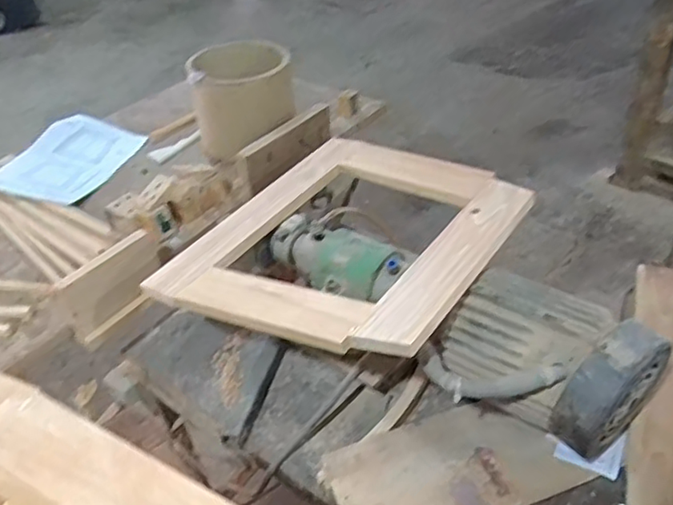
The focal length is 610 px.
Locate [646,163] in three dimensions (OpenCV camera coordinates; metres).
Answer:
(1.249, -0.357, 2.442)

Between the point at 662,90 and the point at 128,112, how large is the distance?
1.905 meters

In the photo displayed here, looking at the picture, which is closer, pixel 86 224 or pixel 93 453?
pixel 93 453

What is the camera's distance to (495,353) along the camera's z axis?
75.5 centimetres

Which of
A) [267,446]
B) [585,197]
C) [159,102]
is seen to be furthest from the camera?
[585,197]

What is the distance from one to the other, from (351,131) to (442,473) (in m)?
0.828

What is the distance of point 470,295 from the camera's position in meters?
0.781

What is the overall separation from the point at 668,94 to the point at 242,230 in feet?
6.786

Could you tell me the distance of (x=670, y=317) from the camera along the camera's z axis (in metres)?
0.948

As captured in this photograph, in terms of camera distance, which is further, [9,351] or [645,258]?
[645,258]

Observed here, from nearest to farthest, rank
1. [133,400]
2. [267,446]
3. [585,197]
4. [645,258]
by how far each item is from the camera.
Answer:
1. [267,446]
2. [133,400]
3. [645,258]
4. [585,197]

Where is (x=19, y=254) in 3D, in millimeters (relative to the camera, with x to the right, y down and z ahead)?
(-576, 4, 1134)

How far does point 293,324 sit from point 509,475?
34.8 centimetres

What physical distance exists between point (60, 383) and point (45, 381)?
0.057m

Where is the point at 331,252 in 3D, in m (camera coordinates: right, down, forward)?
(-0.008, -0.001, 0.934)

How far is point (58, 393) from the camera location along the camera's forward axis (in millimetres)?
2084

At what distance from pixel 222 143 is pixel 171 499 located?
36.74 inches

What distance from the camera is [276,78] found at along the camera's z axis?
1.266m

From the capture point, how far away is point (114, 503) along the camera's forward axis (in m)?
0.526

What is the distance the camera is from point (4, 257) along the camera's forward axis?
3.715 ft

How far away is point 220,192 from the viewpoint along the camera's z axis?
47.28 inches

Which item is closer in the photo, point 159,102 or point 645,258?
point 159,102

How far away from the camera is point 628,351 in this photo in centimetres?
68.2
